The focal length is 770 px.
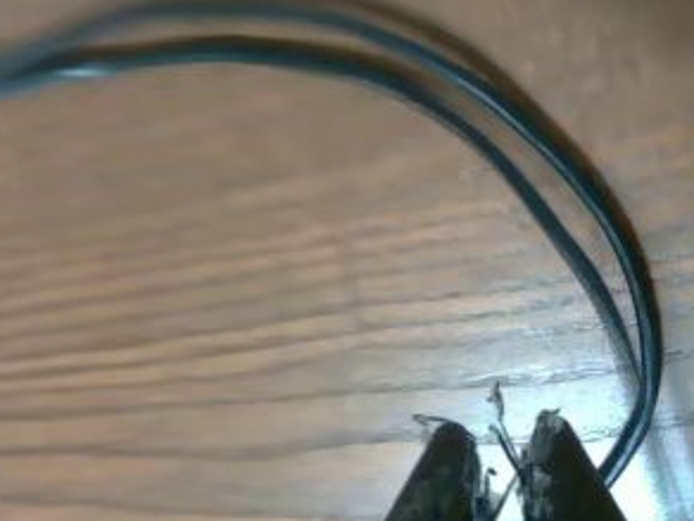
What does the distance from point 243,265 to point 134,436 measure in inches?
2.76

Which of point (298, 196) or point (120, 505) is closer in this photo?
point (298, 196)

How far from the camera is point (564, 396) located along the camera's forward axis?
192 mm

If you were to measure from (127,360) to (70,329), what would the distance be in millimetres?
22

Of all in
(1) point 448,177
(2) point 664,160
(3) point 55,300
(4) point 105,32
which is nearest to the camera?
(2) point 664,160

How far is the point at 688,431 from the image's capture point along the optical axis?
0.590ft

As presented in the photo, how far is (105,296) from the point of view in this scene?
24.9 cm

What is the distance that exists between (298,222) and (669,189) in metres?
0.098

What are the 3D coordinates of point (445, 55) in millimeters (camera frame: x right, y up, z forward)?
(25, 51, 188)

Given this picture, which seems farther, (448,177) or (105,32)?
(105,32)

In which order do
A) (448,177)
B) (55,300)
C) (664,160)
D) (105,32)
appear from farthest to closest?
1. (55,300)
2. (105,32)
3. (448,177)
4. (664,160)

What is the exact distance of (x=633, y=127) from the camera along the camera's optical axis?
0.171 metres

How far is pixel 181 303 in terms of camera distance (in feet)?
0.779

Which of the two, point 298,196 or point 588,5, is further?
point 298,196

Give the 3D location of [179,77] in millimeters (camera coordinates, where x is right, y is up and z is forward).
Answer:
(-45, 51, 222)

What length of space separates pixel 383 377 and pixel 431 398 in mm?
14

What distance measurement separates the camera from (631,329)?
7.12 inches

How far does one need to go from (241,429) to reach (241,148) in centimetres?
8.2

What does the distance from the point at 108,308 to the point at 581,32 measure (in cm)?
16.1

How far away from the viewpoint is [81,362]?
0.258 metres

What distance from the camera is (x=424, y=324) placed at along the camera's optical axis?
20.5cm

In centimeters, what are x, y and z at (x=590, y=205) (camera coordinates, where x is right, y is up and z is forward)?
(5.8, 1.3, 17.8)

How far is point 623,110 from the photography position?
0.563 feet
